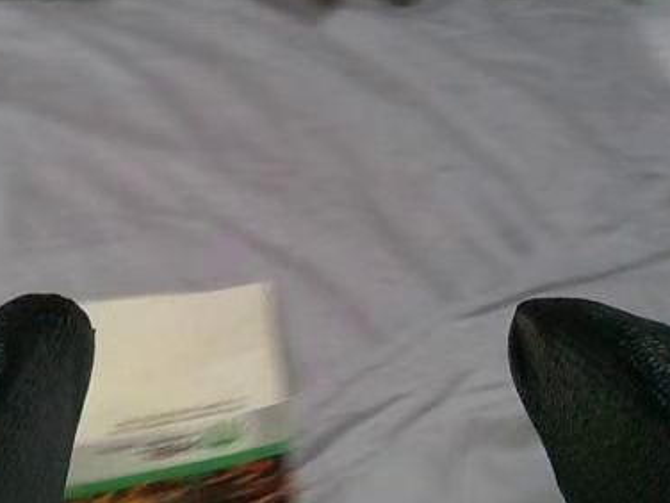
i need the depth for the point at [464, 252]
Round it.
0.59 meters
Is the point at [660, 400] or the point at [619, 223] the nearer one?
the point at [660, 400]
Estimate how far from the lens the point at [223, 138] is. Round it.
0.75 meters
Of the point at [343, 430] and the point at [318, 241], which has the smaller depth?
the point at [343, 430]
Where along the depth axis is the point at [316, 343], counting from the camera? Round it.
0.50 meters
